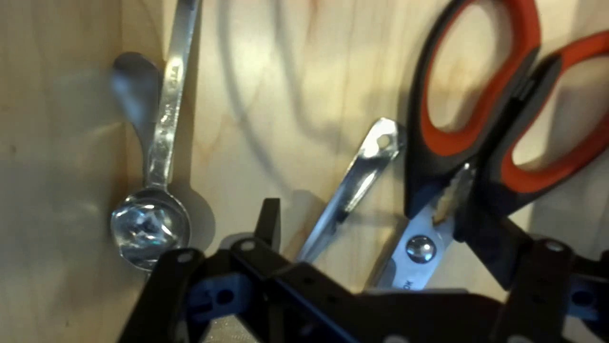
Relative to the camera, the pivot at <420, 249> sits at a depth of 7.3 inches.
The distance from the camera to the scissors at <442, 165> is 6.3 inches.
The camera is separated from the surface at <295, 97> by 7.0 inches.
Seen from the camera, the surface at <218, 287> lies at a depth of 4.4 inches.
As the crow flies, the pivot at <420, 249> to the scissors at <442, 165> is 2.0 inches.
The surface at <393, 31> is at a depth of 6.5 inches.
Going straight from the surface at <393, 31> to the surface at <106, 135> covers 6.0 inches.
